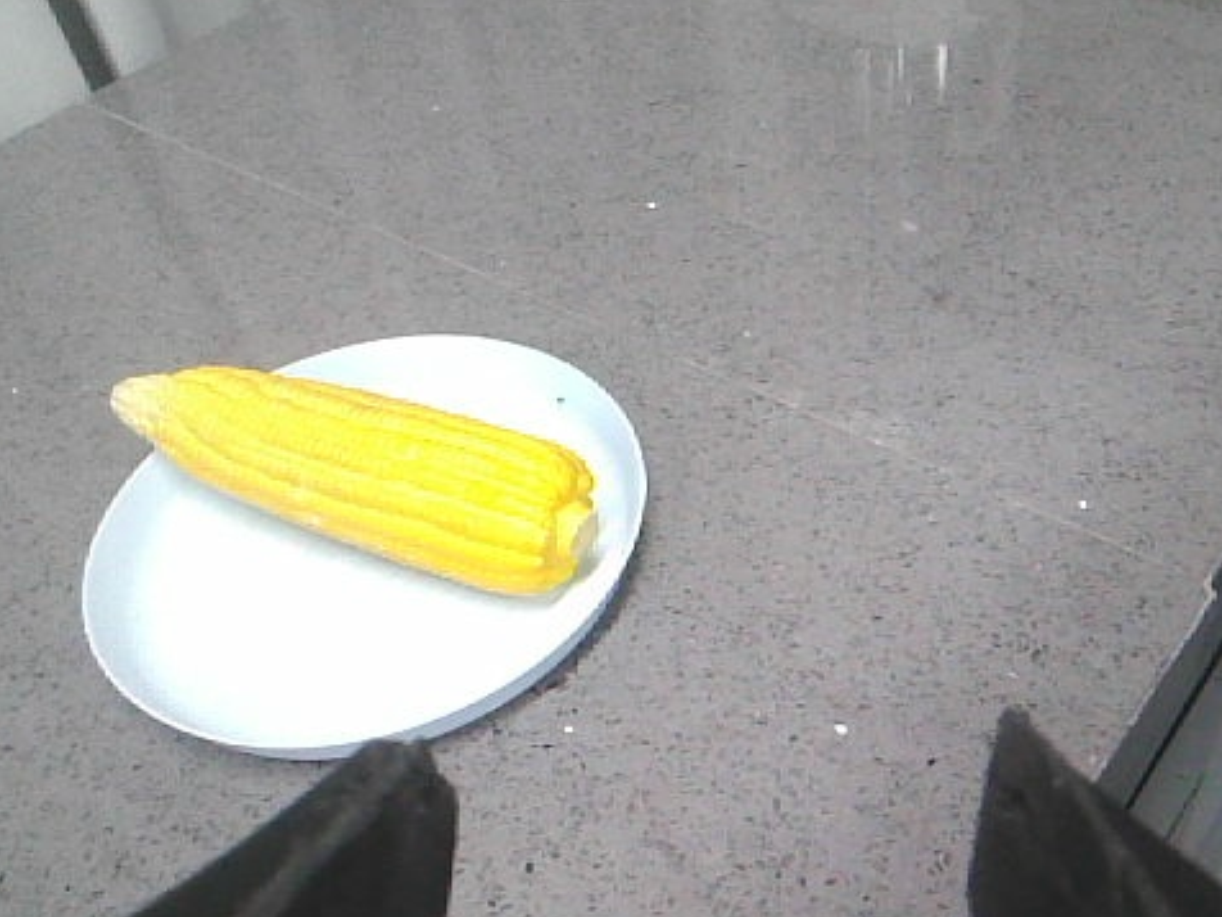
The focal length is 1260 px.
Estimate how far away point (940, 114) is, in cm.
58.7
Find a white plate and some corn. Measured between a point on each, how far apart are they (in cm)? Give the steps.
White plate: at (252, 630), depth ≈ 40.9 cm
Corn: at (463, 499), depth ≈ 38.0 cm
Offset across the image ≈ 8.4 cm
Depth offset = 40.9 − 38.0 = 2.9 cm
Total distance = √(offset across the image² + depth offset²) = √(8.4² + 2.9²) = 8.9 cm
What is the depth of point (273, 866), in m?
0.088
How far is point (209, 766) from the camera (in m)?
0.378
